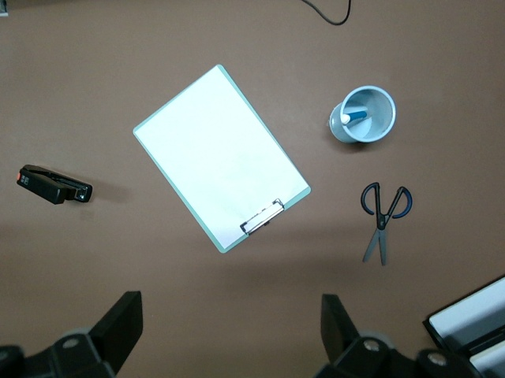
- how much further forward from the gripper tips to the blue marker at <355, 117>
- 36.7 cm
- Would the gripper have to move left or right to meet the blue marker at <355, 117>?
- right
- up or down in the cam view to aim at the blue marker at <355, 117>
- up
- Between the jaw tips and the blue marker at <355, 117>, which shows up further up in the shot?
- the blue marker at <355, 117>
